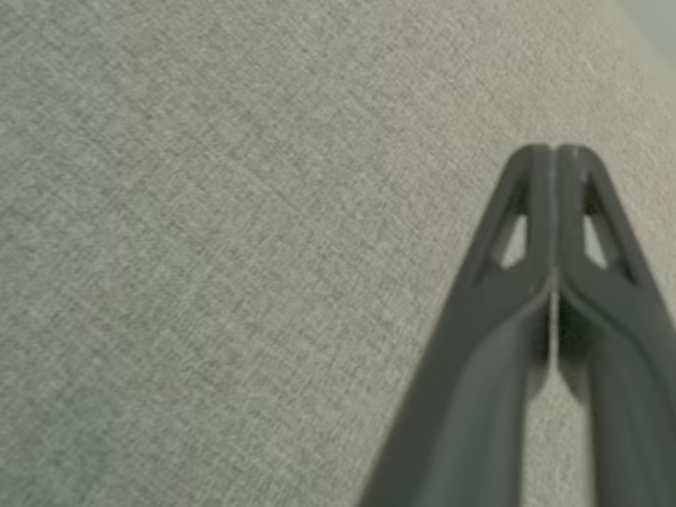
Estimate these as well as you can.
<question>Is point x=493, y=418 nearer to the point the photo was taken from than point x=209, y=153? Answer yes or no.</question>
<answer>Yes.</answer>
<question>Let me know the depth of point x=270, y=306. Use cm. Digits only.</question>
<answer>19.1</answer>
<question>Which one is less deep in the scene, point x=672, y=222 or point x=102, y=8?</question>
<answer>point x=102, y=8</answer>
<question>How distant is point x=19, y=143 from point x=270, y=306 in cm? Digits only.</question>
<answer>6.3</answer>
<question>So how far is point x=102, y=8 from point x=242, y=266 in cm? Digits only.</question>
<answer>7.0</answer>
<question>Tell me the distance from the viewpoint to point x=19, y=143. Use cm. Digits only.</question>
<answer>17.2</answer>
